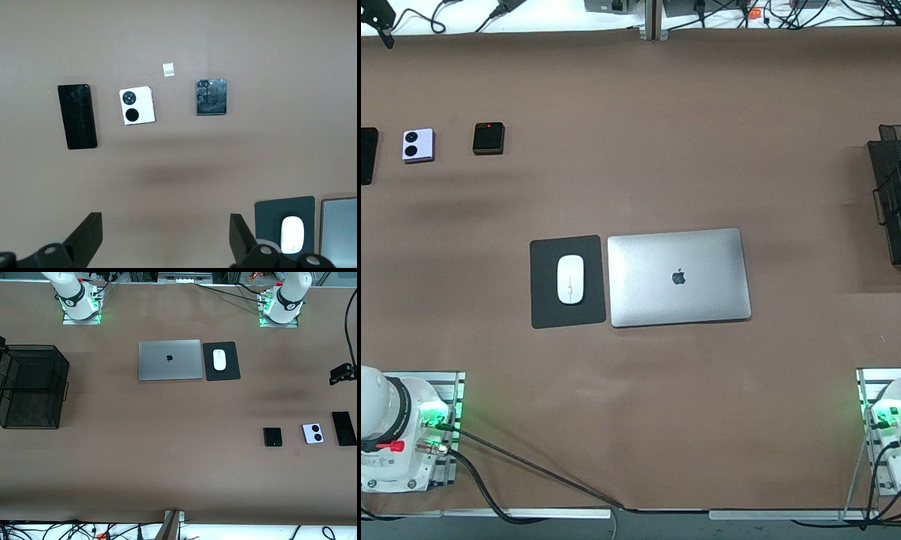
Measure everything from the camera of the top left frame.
Should you shift left or right to be lined up with the slab near 77,116? Tell me briefly.
With the gripper as reference, the slab near 77,116 sits to the left.
Should you shift left or right to be lined up with the black flip phone near 211,96? Tell me briefly.
With the gripper as reference, the black flip phone near 211,96 sits to the right.
How far off is the small white scrap near 169,69 from the hand's fingertips? Tell me briefly.
Measured at the fingertips, my distance to the small white scrap near 169,69 is 16.1 in.
